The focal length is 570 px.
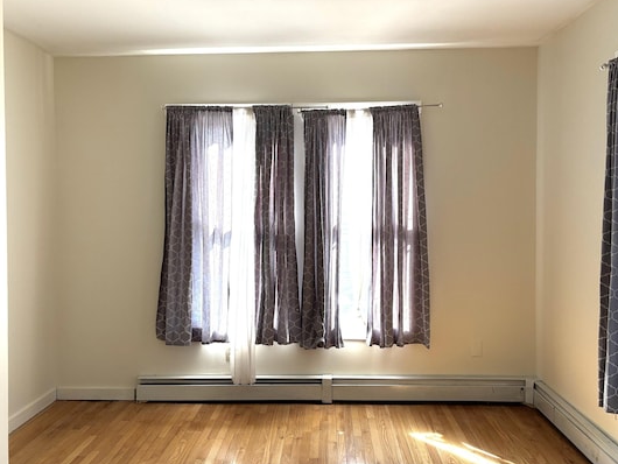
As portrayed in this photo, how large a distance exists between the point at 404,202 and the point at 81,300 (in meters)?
2.58

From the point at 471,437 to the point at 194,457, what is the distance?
174 cm

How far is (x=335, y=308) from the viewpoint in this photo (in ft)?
13.9

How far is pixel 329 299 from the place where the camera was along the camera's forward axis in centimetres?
423

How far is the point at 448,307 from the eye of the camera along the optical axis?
4289 millimetres

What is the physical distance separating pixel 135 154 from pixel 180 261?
0.90 meters

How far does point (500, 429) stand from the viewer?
12.4ft

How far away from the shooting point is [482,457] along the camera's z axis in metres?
3.38

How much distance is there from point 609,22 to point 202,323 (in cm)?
329

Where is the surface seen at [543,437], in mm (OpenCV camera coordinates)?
(1502, 1314, 3642)

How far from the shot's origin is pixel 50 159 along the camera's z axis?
4323 millimetres

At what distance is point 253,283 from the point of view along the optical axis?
167 inches

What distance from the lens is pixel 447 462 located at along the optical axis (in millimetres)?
3323

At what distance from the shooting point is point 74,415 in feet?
13.5

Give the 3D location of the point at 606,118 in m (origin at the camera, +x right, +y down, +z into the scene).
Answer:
(1.58, -0.60, 2.97)

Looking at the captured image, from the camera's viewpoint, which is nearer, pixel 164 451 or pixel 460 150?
pixel 164 451

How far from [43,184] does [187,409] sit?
1982 mm

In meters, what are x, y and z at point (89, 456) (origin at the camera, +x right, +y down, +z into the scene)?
(-1.31, 1.34, 3.44)

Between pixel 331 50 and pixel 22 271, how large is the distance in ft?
8.96

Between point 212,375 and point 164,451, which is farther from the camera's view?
point 212,375

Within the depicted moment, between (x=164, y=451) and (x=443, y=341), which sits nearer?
(x=164, y=451)
